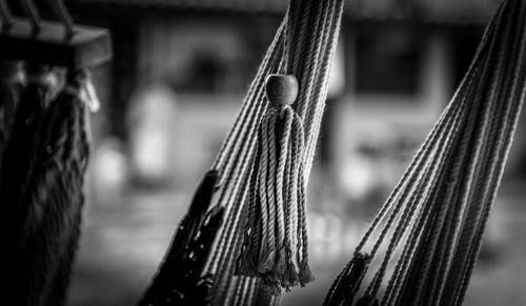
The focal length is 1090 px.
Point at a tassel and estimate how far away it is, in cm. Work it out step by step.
Pixel: (278, 195)
Endpoints: (276, 293), (282, 75)
Span in the image = √((282 − 276)² + (293 − 75)²) = 218 px
Real span ≈ 16.0 cm
Distance from the camera = focal length × real span ÷ span in the image = 1090 × 16.0 ÷ 218 = 80.0 cm
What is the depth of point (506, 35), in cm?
82.1
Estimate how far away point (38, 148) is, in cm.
96.7
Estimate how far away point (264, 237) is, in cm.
78.9
